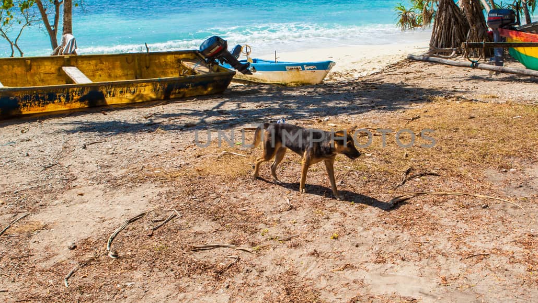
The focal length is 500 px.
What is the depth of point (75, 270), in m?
4.164
